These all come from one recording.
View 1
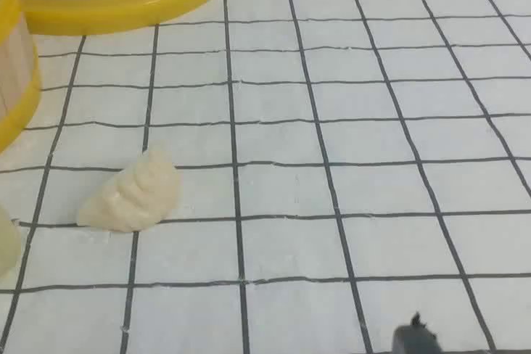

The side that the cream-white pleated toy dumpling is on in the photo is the left.
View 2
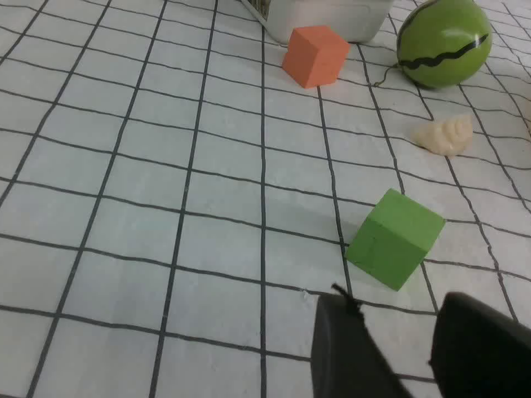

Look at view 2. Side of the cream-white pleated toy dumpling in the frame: right.
